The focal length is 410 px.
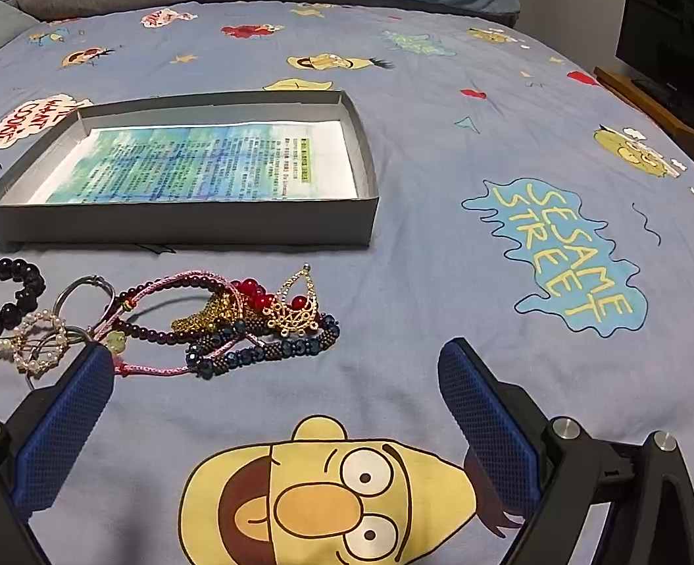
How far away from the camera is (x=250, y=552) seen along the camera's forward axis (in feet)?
0.45

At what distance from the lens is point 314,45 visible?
622 millimetres

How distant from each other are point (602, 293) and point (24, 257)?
0.43 meters

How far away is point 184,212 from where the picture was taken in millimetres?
232

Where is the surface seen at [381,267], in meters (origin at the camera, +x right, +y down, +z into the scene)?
(0.022, -0.009, 0.254)

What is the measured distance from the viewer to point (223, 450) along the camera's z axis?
16.5 centimetres

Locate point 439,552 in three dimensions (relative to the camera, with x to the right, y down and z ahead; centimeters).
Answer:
(4.6, 11.9, 14.7)

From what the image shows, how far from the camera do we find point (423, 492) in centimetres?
16.4

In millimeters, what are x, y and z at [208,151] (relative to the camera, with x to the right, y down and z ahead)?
(-124, -119, 340)

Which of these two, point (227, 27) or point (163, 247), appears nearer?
point (163, 247)

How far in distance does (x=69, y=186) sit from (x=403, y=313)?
299mm

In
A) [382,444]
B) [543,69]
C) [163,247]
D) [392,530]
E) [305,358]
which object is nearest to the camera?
[392,530]

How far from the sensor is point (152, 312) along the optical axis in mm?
209

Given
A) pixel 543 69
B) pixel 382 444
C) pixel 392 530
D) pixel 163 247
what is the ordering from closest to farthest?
pixel 392 530 < pixel 382 444 < pixel 163 247 < pixel 543 69

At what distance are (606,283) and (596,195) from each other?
122 mm

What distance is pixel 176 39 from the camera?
64.4 centimetres

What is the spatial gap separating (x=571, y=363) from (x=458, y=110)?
1.113 feet

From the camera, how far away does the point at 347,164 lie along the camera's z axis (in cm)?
33.3

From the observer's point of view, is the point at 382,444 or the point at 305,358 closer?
the point at 382,444

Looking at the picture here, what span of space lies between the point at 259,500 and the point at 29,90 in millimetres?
694

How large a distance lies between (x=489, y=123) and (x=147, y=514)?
1.562 ft

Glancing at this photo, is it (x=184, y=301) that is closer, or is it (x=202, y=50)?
(x=184, y=301)

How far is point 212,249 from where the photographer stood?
9.88 inches
